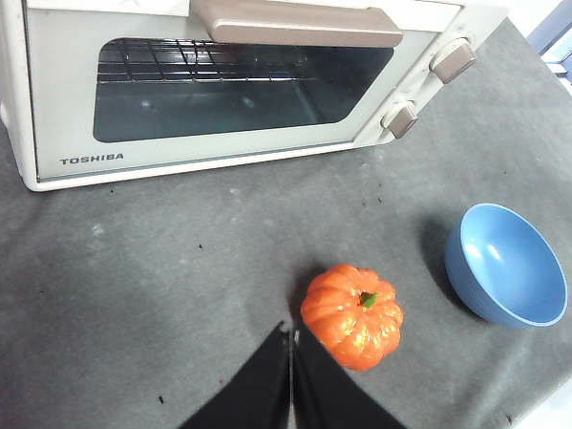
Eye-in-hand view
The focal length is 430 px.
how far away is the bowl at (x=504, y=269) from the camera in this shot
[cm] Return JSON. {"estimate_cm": 50.0}
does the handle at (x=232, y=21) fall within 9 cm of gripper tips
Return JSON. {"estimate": false}
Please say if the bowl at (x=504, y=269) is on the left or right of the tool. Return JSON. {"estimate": "right"}
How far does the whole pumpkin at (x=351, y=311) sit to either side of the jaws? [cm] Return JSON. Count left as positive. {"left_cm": -4.6}
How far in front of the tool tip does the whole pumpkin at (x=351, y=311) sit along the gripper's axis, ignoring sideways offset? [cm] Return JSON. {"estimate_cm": 17.3}
